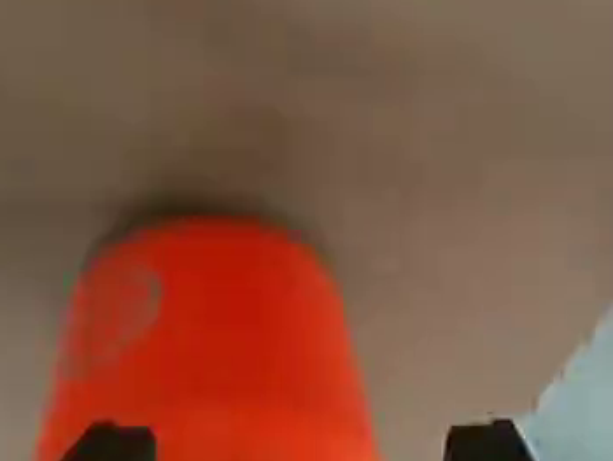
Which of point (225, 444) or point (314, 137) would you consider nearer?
point (225, 444)

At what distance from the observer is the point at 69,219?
16.46 inches

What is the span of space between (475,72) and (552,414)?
1548 mm

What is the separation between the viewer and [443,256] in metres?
0.47

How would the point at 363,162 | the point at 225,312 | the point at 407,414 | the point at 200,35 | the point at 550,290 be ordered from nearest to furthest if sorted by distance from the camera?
the point at 225,312 → the point at 200,35 → the point at 363,162 → the point at 550,290 → the point at 407,414

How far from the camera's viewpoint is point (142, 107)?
1.271ft

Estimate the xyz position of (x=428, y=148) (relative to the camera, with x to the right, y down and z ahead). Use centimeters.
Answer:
(7.7, -5.2, 42.4)

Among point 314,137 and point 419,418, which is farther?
point 419,418

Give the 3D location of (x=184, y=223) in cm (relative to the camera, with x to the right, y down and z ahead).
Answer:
(-7.2, -0.4, 40.9)

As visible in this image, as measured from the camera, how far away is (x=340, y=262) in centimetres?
46.1

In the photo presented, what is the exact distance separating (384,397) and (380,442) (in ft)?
0.17

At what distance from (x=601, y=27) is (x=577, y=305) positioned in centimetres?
21.8

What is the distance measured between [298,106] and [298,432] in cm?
19.2

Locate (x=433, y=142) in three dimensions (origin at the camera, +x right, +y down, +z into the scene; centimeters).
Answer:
(8.0, -5.5, 42.2)

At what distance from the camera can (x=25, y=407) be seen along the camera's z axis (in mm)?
492

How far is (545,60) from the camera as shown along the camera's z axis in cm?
40.3

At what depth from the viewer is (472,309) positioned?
50.0 cm

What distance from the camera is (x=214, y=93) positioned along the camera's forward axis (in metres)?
0.39

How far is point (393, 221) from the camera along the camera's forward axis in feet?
1.47

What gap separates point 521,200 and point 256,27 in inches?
8.38

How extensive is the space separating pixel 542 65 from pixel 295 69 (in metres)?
0.15

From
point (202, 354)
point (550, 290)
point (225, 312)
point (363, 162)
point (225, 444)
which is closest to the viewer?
point (225, 444)

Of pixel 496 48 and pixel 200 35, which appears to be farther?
pixel 496 48
